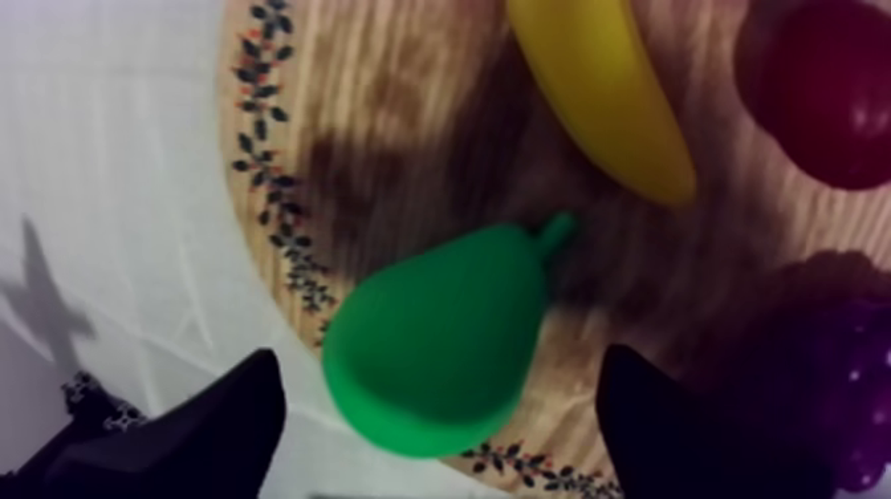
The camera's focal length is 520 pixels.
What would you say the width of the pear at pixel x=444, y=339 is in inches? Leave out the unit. 2.3
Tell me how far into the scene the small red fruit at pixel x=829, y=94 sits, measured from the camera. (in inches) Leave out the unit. 3.5
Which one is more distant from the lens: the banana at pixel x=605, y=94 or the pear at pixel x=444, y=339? pear
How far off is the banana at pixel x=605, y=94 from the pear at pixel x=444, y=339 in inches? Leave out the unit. 3.0
